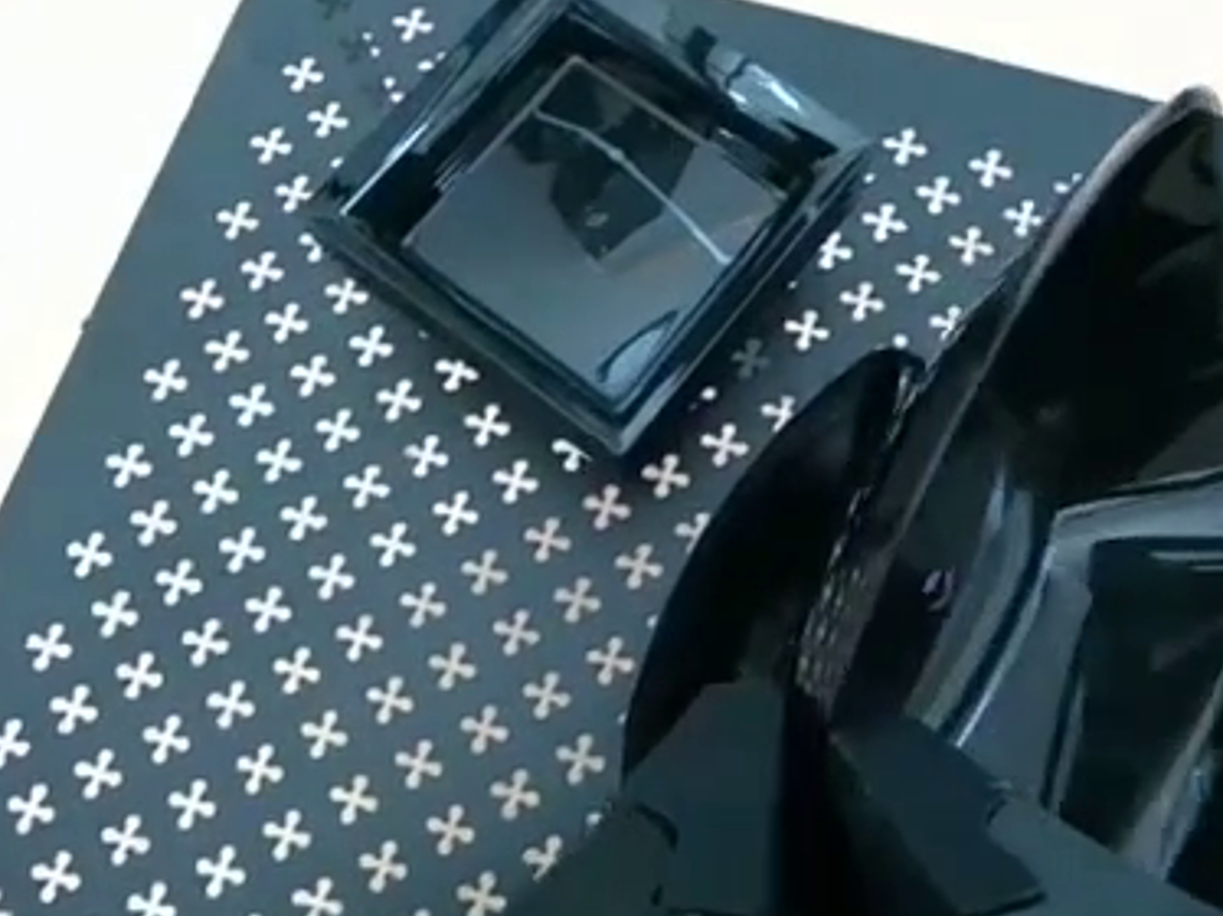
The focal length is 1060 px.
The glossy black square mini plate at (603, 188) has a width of 6.2 cm.
